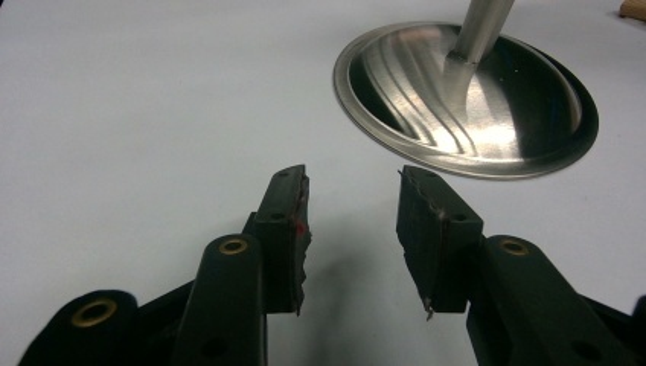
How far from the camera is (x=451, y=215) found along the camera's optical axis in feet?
0.232

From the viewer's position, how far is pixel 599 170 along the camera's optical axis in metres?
0.155

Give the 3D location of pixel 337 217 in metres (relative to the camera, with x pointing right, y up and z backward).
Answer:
(0.006, -0.014, -0.135)

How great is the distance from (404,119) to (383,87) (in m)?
0.027

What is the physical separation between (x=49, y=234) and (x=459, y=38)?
0.686ft

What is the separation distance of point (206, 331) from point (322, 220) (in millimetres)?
89

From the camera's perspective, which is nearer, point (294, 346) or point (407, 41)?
point (294, 346)

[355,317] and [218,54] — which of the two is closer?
[355,317]

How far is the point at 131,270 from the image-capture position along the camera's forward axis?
119 millimetres

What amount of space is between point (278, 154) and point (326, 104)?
0.045 meters

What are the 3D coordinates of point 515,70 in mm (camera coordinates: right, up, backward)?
(113, 66, -193)

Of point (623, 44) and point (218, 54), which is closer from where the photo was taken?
point (218, 54)

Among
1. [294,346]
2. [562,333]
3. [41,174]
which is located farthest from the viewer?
[41,174]

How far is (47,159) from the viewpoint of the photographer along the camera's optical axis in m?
0.151

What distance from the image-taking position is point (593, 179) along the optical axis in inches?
5.95

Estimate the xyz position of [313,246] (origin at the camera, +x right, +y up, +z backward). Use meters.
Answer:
(-0.004, -0.024, -0.127)

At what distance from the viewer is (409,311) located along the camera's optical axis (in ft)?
0.368

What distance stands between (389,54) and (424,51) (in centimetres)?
2.3

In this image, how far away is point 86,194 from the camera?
0.456 ft

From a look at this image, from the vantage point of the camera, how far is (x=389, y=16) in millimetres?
250

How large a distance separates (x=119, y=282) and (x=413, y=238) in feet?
0.334

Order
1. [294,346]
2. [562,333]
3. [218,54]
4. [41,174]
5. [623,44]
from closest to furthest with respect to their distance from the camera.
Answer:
[562,333] → [294,346] → [41,174] → [218,54] → [623,44]

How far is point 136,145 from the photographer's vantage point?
158 mm
